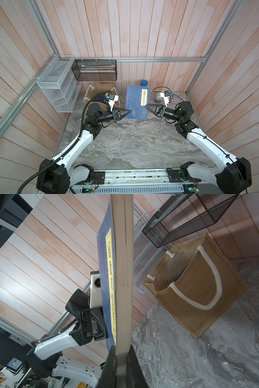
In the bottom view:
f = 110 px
(1) how far away is the bag at 200,287 from the camera in this shot
Solution: 39.4cm
(2) Can you tell how far the spot at 147,336 is from the camera?
Solution: 65.4cm
(3) For my depth test, please say which of the spot at 164,312 and the spot at 232,231 is the farther object.
Solution: the spot at 164,312
